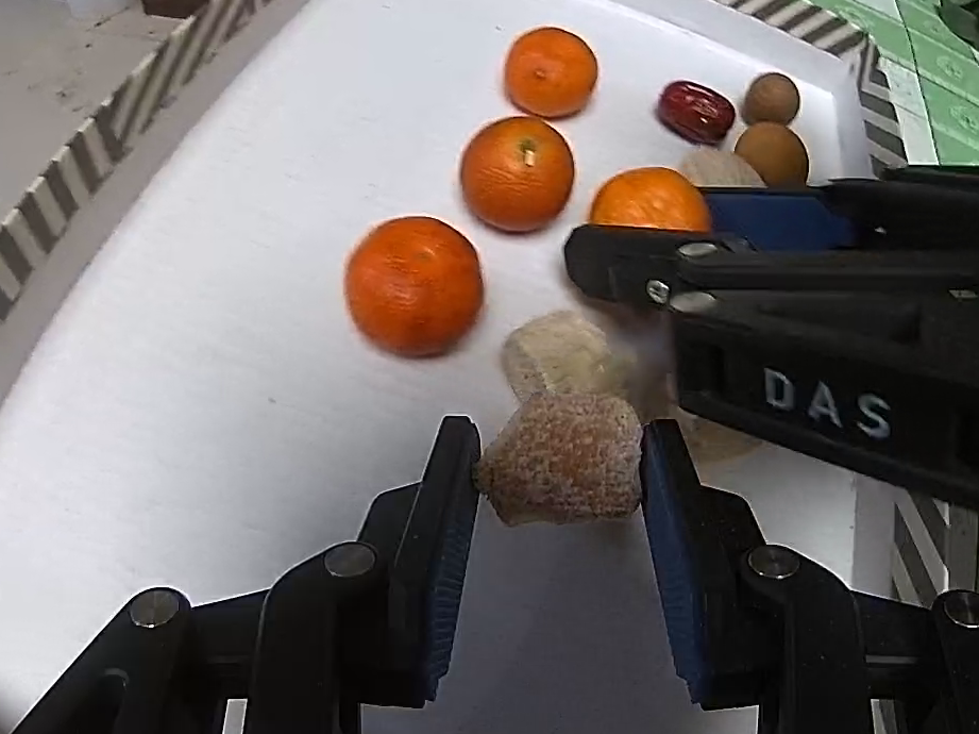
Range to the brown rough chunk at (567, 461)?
roughly 0.111 m

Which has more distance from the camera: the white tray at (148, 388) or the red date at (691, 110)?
the red date

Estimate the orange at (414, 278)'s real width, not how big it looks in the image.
roughly 0.032 m

